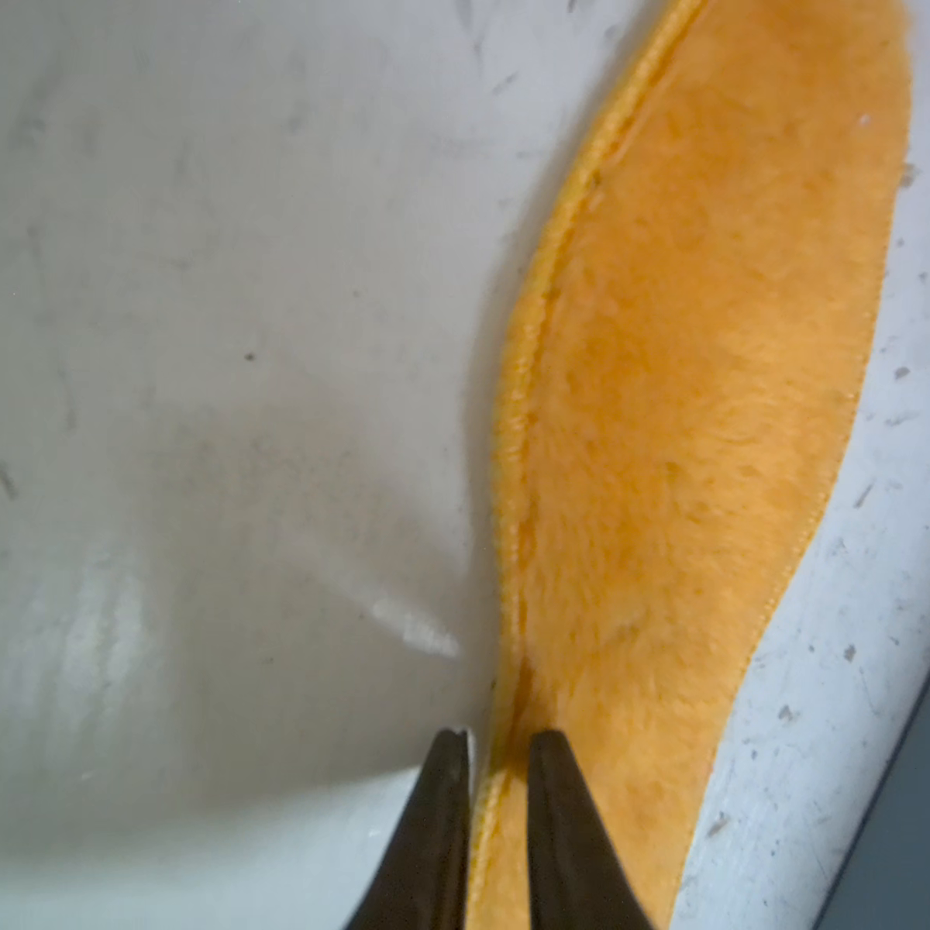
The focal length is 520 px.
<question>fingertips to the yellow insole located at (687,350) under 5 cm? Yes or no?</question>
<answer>No</answer>
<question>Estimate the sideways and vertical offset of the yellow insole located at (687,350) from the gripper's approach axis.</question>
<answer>Right by 3.3 cm, up by 6.3 cm</answer>
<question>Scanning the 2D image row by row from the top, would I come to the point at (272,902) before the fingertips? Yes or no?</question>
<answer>No</answer>
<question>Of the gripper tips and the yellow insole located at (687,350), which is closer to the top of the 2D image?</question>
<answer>The yellow insole located at (687,350)</answer>
